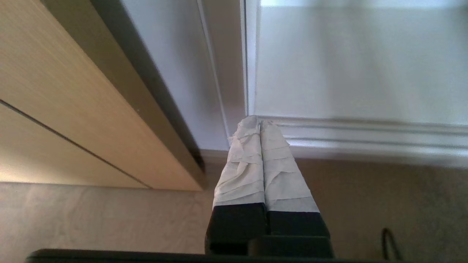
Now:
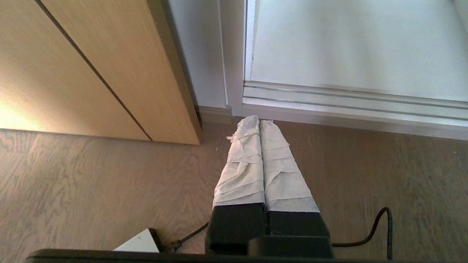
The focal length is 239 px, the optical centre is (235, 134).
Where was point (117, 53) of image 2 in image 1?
[99, 133]
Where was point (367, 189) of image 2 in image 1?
[390, 235]
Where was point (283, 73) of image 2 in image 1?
[289, 106]
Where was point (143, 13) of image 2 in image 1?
[121, 103]
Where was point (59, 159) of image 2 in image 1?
[55, 212]
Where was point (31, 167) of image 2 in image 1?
[26, 223]
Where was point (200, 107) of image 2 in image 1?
[202, 151]
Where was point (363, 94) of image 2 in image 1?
[379, 125]
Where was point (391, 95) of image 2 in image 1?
[411, 125]
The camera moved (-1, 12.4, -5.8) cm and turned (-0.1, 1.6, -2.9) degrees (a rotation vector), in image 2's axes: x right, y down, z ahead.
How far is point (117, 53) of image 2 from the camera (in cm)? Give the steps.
In image 1: (99, 133)
Lens distortion: small
With the camera's turn undone = (99, 133) rotated by (0.1, -1.6, 2.9) degrees = (90, 125)
Parallax in y = 125 - 53 = 72 px
Pixels from centre = 125 - 134 = -9 px
Depth = (focal length * move down - pixels from centre * move ahead) / parallax = (239 * 12.4 - (-9) * (-5.8)) / 72 = (2963.6 - 52.2) / 72 = 2911.4 / 72 = 40.4 cm
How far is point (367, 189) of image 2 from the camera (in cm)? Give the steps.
In image 1: (390, 235)
Lens distortion: small
With the camera's turn undone = (390, 235) rotated by (0.1, -1.6, 2.9) degrees = (375, 240)
Parallax in y = 240 - 189 = 51 px
Pixels from centre = 240 - 134 = 106 px
Depth = (focal length * move down - pixels from centre * move ahead) / parallax = (239 * 12.4 - 106 * (-5.8)) / 51 = (2963.6 - (-614.8)) / 51 = 3578.4 / 51 = 70.2 cm
